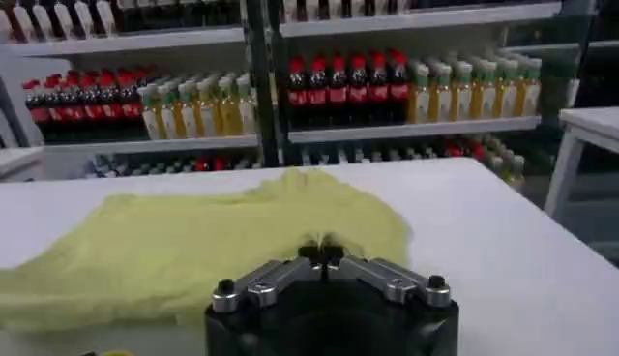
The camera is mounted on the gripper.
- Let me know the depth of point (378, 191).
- 21.7 inches
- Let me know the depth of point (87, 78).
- 45.3 inches
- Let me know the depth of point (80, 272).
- 15.3 inches
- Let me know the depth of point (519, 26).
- 48.7 inches
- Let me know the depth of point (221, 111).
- 45.1 inches
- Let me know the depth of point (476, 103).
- 43.8 inches
